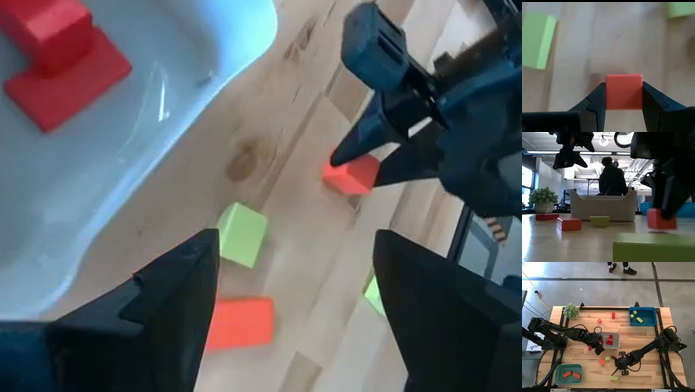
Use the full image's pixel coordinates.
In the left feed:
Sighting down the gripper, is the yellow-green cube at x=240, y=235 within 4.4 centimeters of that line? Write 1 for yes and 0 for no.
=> 0
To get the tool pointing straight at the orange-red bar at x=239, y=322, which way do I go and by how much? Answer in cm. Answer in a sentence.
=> Relative to where the gripper currently aims, the orange-red bar at x=239, y=322 lies 3.0 centimeters left and 11.7 centimeters down.
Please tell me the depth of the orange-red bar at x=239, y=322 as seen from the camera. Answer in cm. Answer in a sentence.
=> The orange-red bar at x=239, y=322 has a depth from the camera of 25.1 centimeters.
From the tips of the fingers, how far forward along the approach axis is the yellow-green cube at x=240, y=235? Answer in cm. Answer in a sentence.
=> The remaining forward travel before the fingers are even with the yellow-green cube at x=240, y=235 is 13.2 centimeters.
